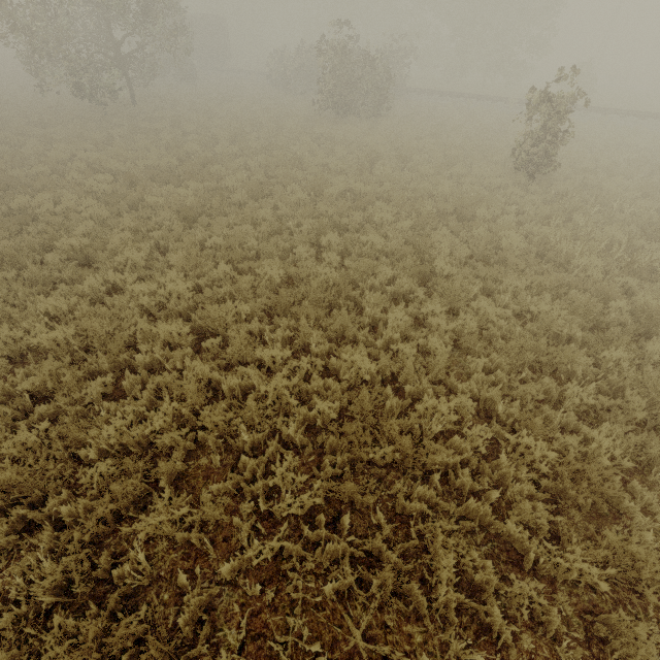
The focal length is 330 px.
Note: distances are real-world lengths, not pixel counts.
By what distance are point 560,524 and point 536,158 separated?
12415 mm

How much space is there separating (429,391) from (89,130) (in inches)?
840

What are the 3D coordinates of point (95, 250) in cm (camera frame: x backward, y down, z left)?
(-784, -190, 558)

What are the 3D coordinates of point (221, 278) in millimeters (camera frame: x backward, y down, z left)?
(-7582, -1173, 2500)

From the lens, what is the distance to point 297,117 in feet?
68.3

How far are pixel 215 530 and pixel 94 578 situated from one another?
1.26 metres

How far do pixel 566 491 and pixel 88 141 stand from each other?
20.6 meters

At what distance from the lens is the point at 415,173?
41.8 feet

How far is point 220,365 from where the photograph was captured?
5711 millimetres

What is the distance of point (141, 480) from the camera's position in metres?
4.25

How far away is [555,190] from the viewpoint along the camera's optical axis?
1182 centimetres

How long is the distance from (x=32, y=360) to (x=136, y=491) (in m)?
3.49

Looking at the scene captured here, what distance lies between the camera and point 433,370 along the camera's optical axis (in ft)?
18.2

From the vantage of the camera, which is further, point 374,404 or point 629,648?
point 374,404

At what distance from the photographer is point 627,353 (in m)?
5.35

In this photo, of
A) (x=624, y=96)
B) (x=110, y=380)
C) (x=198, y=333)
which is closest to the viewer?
(x=110, y=380)

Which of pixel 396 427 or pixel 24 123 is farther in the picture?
pixel 24 123

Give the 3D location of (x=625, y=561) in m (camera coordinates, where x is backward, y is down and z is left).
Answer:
(-3.43, 2.41, -3.07)

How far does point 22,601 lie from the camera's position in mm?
3129

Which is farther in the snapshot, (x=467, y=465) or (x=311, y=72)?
(x=311, y=72)

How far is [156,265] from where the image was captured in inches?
303

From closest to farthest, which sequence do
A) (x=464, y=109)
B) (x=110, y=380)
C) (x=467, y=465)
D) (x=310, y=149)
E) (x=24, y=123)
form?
(x=467, y=465) → (x=110, y=380) → (x=310, y=149) → (x=24, y=123) → (x=464, y=109)
